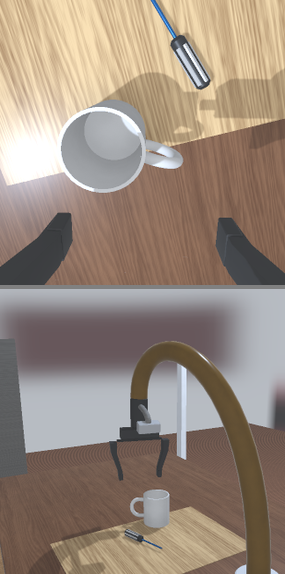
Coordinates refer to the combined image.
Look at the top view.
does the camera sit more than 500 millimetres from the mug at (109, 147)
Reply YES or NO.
NO.
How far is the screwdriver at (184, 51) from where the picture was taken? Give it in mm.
230 millimetres.
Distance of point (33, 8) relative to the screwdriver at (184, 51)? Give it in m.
0.154 metres.
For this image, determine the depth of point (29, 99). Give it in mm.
258 millimetres.
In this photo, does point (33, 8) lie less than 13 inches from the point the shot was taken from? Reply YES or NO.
YES.
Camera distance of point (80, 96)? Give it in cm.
25.7 centimetres.
